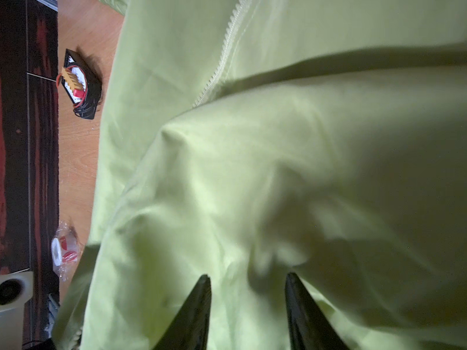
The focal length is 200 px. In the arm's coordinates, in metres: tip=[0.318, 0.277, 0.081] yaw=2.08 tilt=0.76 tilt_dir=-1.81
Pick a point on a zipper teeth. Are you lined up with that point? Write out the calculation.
Zipper teeth: at (238, 12)
Where the gripper would land, going straight down: (263, 268)
Gap right in the image ≈ -0.010 m
Gap up in the image ≈ 0.137 m
Image right, in the arm's axes = (cos(yaw), sin(yaw)) = (cos(2.08), sin(2.08)) = (-0.487, 0.873)
Image up, in the arm's axes = (-sin(yaw), cos(yaw)) = (-0.873, -0.487)
Move = gap right × image right + gap up × image up = -0.010 × (-0.487, 0.873) + 0.137 × (-0.873, -0.487) = (-0.115, -0.075) m
Goal = tip + move = (0.318, 0.277) + (-0.115, -0.075) = (0.203, 0.202) m
Distance to move = √((-0.115)² + (-0.075)²) = 0.137 m
Lined up (within 0.02 m)? 0.137 ≥ 0.02, so no
